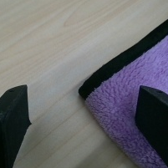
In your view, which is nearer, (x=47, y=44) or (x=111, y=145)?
(x=111, y=145)

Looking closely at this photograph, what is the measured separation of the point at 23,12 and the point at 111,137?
130mm

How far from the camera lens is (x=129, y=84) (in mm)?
106

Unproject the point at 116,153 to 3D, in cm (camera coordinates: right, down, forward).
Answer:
(2.0, 4.2, 11.2)

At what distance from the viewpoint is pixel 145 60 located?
4.71 inches

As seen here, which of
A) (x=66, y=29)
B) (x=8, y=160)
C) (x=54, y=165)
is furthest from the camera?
(x=66, y=29)

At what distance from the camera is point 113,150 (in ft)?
0.369

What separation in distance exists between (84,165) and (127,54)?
3.05 inches

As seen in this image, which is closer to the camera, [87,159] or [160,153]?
[160,153]

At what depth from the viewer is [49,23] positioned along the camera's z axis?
0.156m

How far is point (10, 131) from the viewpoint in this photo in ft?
0.229

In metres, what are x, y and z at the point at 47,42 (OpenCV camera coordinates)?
(-0.030, -0.034, 0.146)

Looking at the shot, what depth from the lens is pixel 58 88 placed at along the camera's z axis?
128 millimetres

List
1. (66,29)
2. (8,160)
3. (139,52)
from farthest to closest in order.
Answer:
(66,29) > (139,52) > (8,160)

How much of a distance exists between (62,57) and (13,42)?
0.140 ft

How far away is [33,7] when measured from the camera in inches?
6.46

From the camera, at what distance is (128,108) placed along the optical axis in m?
0.100

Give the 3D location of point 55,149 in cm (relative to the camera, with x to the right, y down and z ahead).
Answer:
(-1.7, 4.0, 10.9)

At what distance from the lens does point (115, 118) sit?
101 millimetres

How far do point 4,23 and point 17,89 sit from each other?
9.2cm

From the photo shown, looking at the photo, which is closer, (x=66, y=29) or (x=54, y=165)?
(x=54, y=165)

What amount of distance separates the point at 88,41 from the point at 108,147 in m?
0.084

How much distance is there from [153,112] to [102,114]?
0.128 feet
